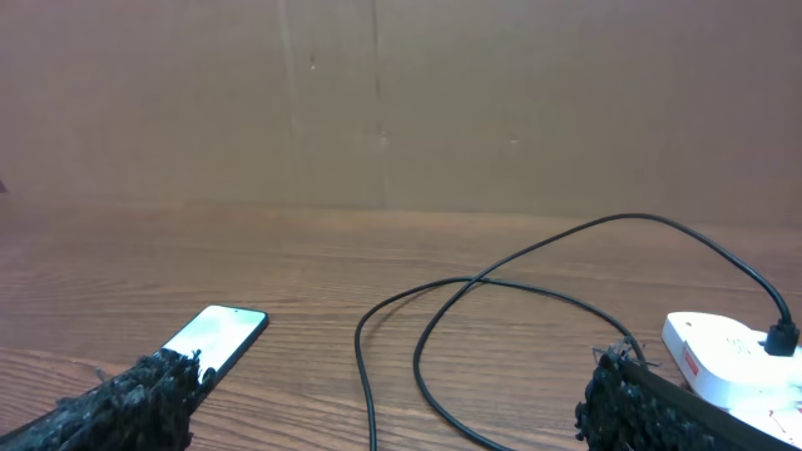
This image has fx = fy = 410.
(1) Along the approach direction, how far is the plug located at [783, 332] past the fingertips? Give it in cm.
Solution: Roughly 13.4 cm ahead of the tips.
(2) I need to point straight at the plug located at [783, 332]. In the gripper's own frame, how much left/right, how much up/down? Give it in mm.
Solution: Go 243 mm right and 97 mm down.
